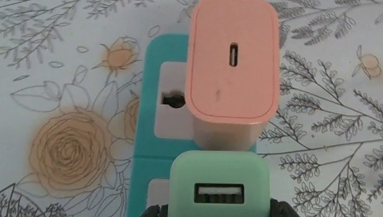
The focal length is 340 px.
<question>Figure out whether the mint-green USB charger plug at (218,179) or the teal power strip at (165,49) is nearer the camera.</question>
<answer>the mint-green USB charger plug</answer>
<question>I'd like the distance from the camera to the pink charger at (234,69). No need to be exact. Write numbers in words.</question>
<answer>ten centimetres</answer>
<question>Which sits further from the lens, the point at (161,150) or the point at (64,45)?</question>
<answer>the point at (64,45)</answer>
